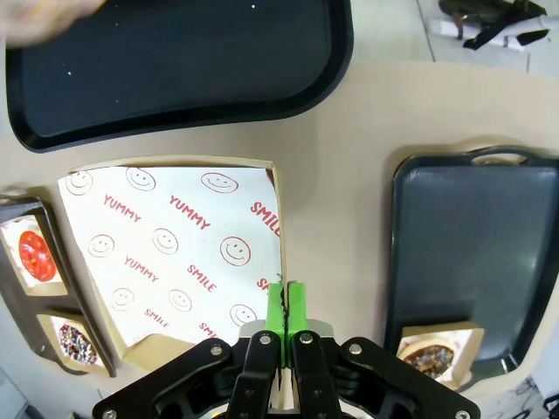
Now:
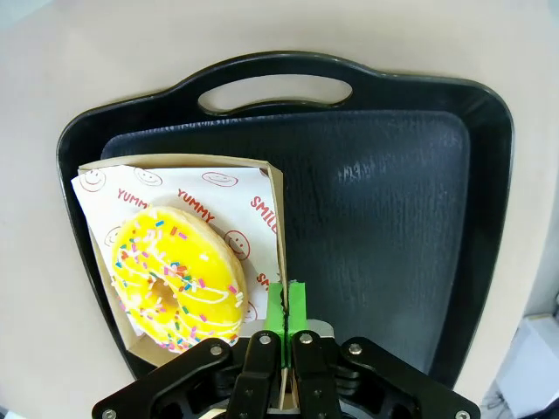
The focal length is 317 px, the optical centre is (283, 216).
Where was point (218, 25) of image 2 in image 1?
[474, 117]
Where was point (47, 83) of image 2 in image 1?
[363, 124]
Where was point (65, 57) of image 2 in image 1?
[381, 111]
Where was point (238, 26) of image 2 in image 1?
[482, 120]
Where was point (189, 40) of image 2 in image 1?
[460, 122]
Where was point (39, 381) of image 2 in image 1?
hidden
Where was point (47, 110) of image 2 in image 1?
[361, 143]
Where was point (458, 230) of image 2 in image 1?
[551, 222]
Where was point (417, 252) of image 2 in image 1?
[535, 233]
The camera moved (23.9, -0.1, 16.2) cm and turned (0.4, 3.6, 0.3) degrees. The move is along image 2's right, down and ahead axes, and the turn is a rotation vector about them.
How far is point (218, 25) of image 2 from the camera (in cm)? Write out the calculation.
In image 1: (474, 117)
Lens distortion: too large to triangulate
Depth by eye: about 16.2 cm
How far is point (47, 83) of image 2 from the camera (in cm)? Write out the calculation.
In image 1: (363, 124)
Lens distortion: too large to triangulate
Depth by eye: about 17.2 cm
